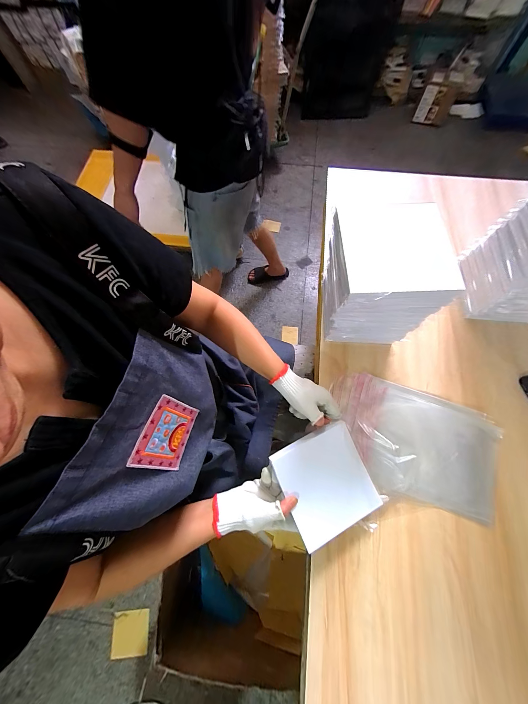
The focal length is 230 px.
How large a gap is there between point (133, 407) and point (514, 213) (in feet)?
2.33

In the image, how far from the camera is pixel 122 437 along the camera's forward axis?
0.24 meters

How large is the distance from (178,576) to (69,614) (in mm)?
635

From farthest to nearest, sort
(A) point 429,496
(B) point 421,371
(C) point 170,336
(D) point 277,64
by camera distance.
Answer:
(D) point 277,64, (B) point 421,371, (A) point 429,496, (C) point 170,336

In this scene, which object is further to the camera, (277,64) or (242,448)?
(277,64)

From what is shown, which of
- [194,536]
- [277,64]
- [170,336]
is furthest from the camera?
[277,64]

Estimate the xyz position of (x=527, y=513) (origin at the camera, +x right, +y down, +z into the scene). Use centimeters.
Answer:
(47.3, 29.1, 42.0)

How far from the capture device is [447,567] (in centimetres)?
39.9

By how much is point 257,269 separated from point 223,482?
134.4 cm

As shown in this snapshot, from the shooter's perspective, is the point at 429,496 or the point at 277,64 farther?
the point at 277,64

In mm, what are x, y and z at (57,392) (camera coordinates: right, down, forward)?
(-172, 34, 194)

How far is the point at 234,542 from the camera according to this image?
0.95 metres

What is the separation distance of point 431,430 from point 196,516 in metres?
0.46

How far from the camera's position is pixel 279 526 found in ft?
1.25

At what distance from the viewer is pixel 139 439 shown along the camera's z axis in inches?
10.02

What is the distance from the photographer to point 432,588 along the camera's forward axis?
0.39 meters

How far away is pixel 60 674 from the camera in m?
0.91

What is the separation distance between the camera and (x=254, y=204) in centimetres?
100.4

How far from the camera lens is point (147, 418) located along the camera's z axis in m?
0.26

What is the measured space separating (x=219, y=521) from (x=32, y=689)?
4.606 feet

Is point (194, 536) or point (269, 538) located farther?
point (269, 538)

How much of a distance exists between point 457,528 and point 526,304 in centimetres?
44.0

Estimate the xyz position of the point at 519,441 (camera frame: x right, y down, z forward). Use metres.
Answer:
(0.500, 0.176, 0.456)
